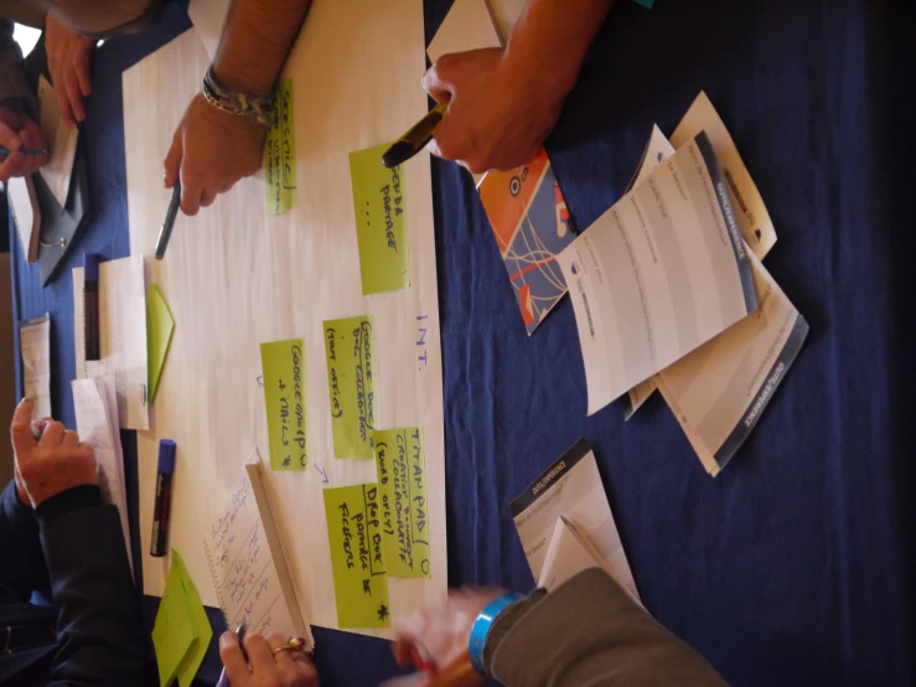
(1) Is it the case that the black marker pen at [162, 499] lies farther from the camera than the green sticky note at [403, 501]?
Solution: yes
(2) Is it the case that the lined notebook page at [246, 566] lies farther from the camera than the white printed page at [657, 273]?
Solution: yes
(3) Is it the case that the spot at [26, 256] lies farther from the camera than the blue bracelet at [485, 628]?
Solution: yes
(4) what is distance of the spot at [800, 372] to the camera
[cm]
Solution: 55.9 centimeters
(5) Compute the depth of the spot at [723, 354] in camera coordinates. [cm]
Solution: 58.3 centimeters
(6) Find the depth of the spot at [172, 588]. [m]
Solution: 1.007 meters
